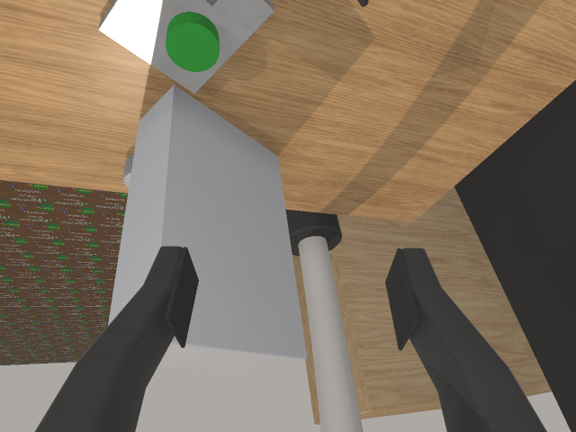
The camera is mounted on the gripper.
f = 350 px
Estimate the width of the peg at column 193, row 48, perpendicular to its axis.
37 mm.
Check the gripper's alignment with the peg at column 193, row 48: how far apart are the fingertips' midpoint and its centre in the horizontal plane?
50 mm.
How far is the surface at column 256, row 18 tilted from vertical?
90°.
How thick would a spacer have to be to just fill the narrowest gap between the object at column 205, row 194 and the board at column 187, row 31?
9 mm.
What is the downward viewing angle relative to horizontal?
33°.
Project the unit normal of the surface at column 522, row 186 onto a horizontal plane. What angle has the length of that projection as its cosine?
0°.
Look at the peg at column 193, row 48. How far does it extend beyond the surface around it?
14 mm.
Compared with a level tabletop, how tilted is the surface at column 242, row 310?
90°.
